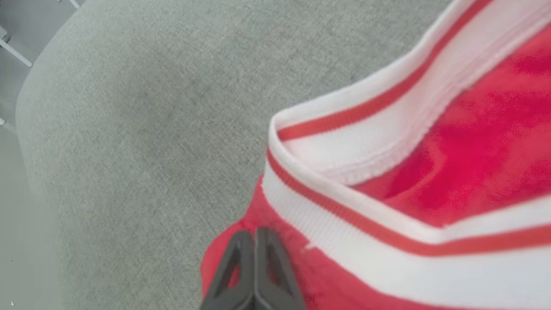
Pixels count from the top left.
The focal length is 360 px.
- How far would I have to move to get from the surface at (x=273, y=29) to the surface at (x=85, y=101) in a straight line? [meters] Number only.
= 0.153
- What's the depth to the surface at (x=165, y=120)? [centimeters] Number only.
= 20.5
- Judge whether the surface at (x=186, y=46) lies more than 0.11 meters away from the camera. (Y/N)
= Y
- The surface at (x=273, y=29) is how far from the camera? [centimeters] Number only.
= 20.4
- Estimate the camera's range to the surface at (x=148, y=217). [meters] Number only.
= 0.167
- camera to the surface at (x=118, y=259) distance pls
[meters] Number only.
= 0.158
